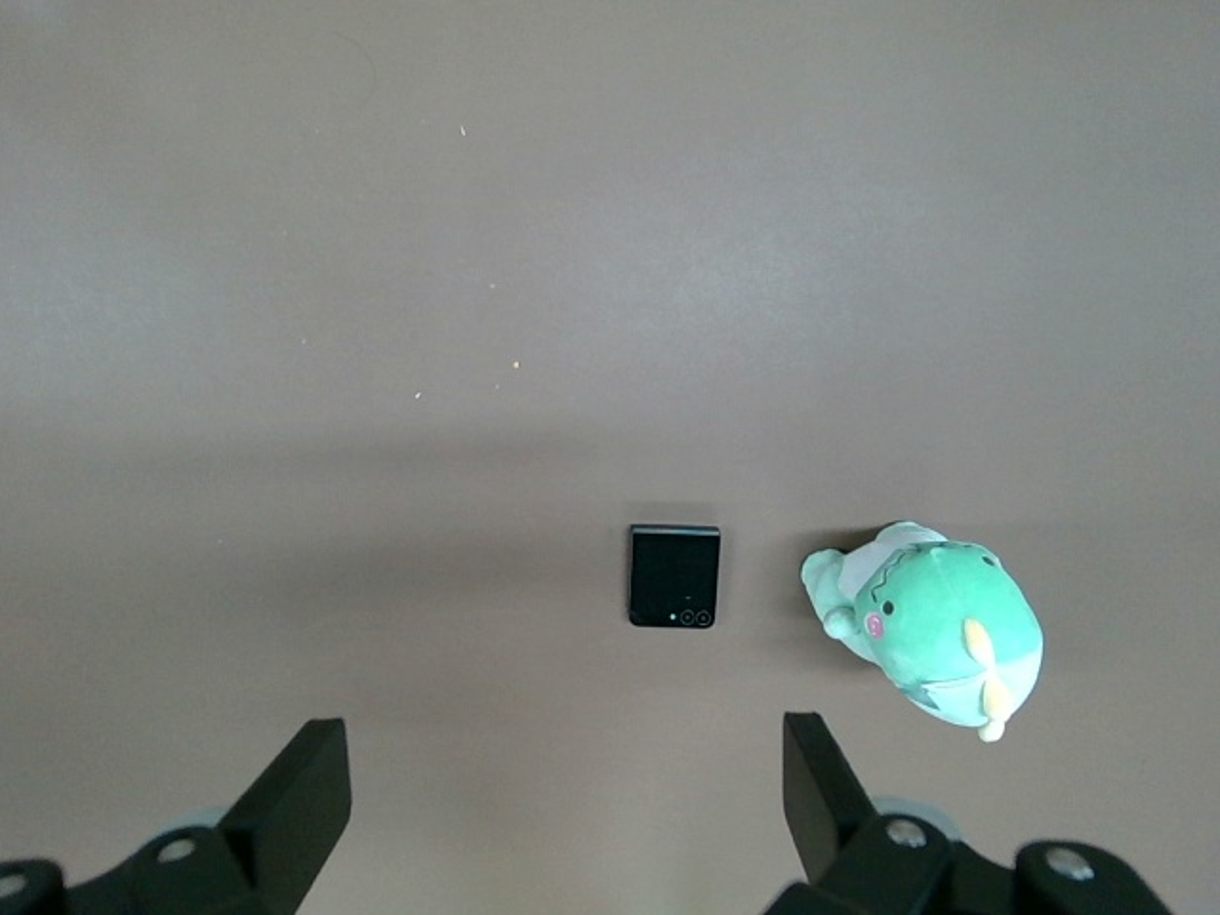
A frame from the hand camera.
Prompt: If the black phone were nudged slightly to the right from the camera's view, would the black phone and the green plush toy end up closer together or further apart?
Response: closer together

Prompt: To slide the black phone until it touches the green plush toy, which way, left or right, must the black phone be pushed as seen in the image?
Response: right

